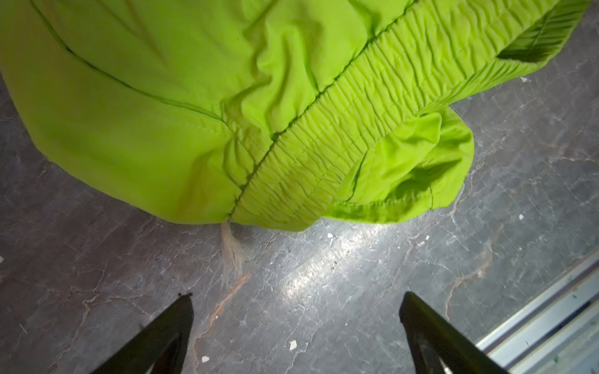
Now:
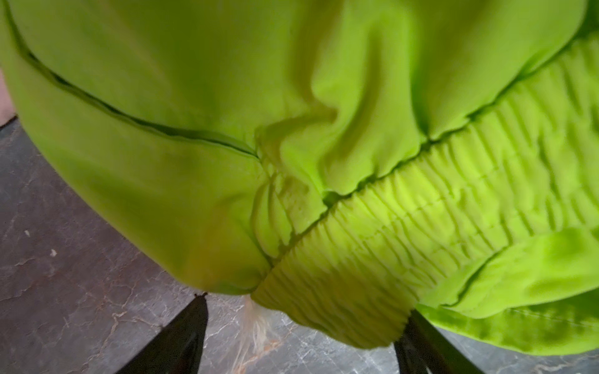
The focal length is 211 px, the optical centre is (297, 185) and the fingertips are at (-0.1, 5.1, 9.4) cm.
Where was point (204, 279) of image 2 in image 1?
[196, 215]
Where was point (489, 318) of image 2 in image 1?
[375, 207]
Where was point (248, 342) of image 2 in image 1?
[222, 283]
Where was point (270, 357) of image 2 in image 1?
[243, 289]
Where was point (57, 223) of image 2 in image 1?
[2, 226]
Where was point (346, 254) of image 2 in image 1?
[288, 168]
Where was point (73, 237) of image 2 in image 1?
[25, 236]
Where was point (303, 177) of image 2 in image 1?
[256, 123]
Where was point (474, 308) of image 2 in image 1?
[362, 194]
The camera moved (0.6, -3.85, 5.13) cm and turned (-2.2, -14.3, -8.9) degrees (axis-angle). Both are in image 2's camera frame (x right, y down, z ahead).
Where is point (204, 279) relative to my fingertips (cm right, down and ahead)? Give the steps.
Same point in image 1: (196, 215)
Lens distortion: small
Corrected for the turn = (196, 215) rotated by (2.2, 14.3, 8.9) degrees = (253, 194)
Parallax in y = 194 - 279 = -85 px
Pixels from centre = 194 - 185 = 9 px
Depth = (focal length * move down - pixels from centre * move ahead) / parallax = (211 * (-3.85) - 9 * 5.13) / (-85) = (-812.35 - 46.17) / (-85) = -858.52 / (-85) = 10.1 cm
Right of the camera: about -4.4 cm
Down from the camera: about 4.2 cm
Offset = (right, down, depth) - fingertips = (-4.4, 4.2, 10.1) - (-0.1, 5.1, 9.4) = (-4.3, -0.9, 0.7) cm
Between the fingers? maybe
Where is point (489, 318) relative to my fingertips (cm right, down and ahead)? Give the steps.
Same point in image 1: (375, 207)
Lens distortion: small
Corrected for the turn = (375, 207) rotated by (2.2, 14.3, 8.9) degrees = (437, 219)
Parallax in y = 219 - 318 = -99 px
Pixels from centre = 219 - 185 = 34 px
Depth = (focal length * move down - pixels from centre * move ahead) / parallax = (211 * (-3.85) - 34 * 5.13) / (-99) = (-812.35 - 174.42) / (-99) = -986.77 / (-99) = 10.0 cm
Right of the camera: about 9.1 cm
Down from the camera: about 5.9 cm
Offset = (right, down, depth) - fingertips = (9.1, 5.9, 10.0) - (-0.1, 5.1, 9.4) = (9.2, 0.8, 0.6) cm
Between the fingers? no
